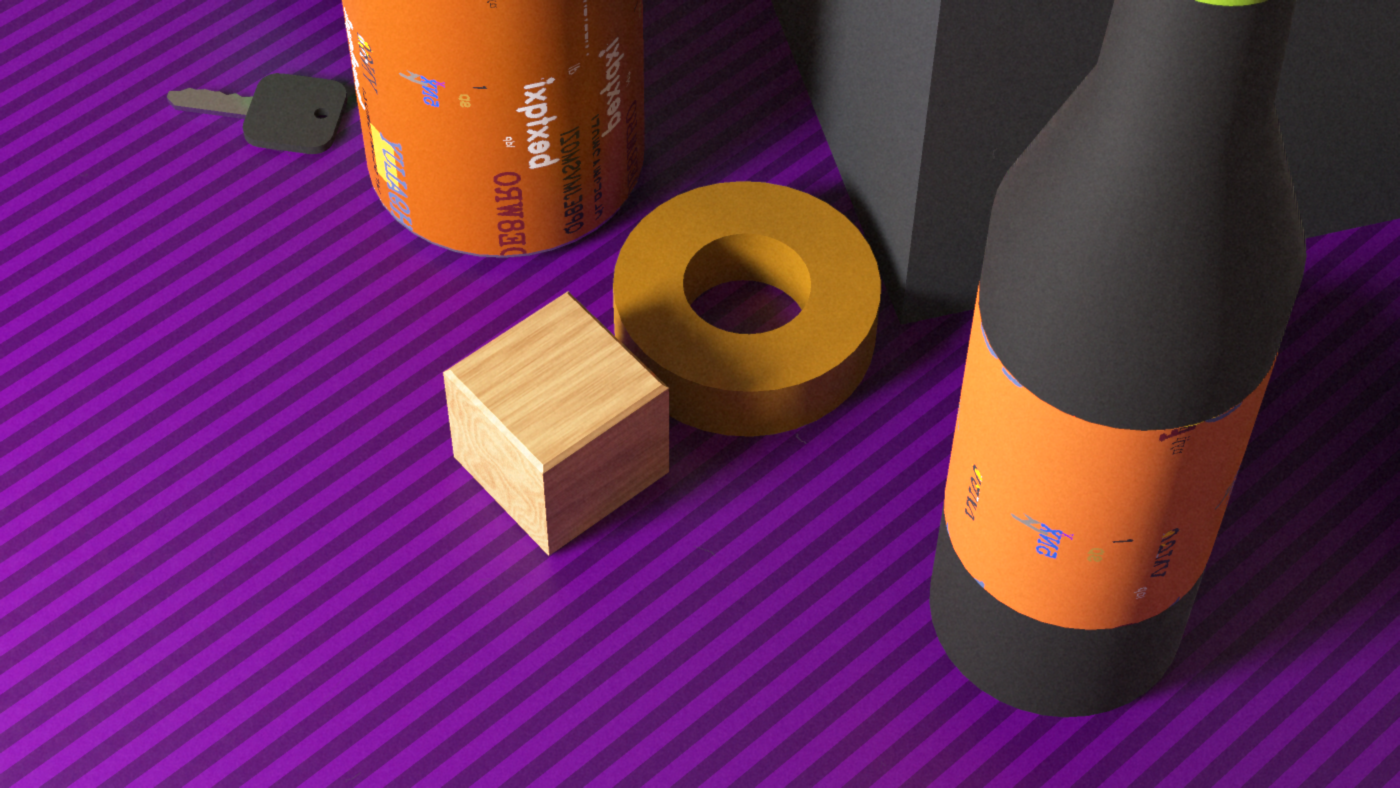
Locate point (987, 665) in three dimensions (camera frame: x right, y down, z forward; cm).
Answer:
(6.5, 6.2, 55.6)

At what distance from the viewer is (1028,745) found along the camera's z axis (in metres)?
0.56

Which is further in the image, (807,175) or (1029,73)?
(807,175)

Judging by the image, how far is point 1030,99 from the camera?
56.9 centimetres

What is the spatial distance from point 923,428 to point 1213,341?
0.542ft

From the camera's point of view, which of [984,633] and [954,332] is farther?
[954,332]

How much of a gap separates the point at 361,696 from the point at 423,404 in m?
0.08

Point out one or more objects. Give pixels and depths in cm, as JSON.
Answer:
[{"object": "cube", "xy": [558, 421], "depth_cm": 56.3}]

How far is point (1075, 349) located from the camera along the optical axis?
45.5cm

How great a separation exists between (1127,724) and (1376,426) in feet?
0.36

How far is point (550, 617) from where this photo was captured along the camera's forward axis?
0.58 meters

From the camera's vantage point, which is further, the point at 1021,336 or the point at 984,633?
the point at 984,633

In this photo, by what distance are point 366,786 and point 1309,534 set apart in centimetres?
23.2

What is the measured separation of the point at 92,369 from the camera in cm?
61.7

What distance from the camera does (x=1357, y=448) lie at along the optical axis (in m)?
0.61

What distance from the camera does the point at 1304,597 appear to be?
581 millimetres

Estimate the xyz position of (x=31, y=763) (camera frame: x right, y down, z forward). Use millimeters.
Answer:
(-151, 83, 553)

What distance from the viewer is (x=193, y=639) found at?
1.876 feet
